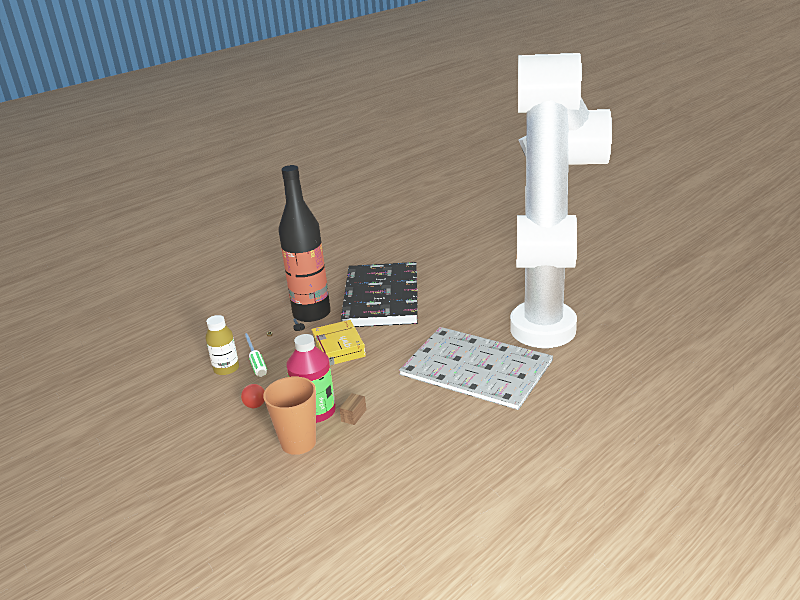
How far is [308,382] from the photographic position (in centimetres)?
115.3

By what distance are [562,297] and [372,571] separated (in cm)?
60.6

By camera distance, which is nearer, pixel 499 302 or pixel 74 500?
pixel 74 500

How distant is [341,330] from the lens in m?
1.40

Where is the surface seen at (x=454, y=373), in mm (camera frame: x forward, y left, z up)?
(1291, -92, -124)

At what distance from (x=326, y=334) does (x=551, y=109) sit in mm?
551

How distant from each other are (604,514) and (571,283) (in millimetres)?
618

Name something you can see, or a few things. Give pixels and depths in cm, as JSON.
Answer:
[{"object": "cup", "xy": [294, 419], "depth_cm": 111.3}, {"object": "screwdriver", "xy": [256, 360], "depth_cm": 134.5}]

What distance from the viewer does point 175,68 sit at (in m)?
3.40

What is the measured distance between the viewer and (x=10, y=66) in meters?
3.08

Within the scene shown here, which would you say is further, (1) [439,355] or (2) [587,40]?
(2) [587,40]

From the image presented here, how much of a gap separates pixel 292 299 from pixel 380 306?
17.0cm

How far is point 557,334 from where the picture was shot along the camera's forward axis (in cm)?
133.4

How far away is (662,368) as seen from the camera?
50.32 inches

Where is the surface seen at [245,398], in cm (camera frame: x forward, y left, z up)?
(124.1, 25.1, -16.0)

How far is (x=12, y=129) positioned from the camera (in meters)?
2.75

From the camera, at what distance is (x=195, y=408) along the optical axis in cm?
127.4
